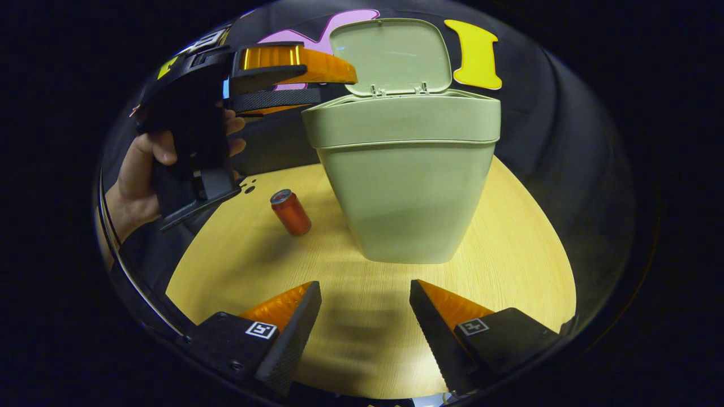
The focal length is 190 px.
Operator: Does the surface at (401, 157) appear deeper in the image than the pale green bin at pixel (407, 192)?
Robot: No
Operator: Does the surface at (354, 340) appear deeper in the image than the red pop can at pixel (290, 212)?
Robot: No
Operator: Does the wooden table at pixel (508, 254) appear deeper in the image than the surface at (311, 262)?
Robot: No
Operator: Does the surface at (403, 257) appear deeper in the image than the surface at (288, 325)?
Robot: Yes
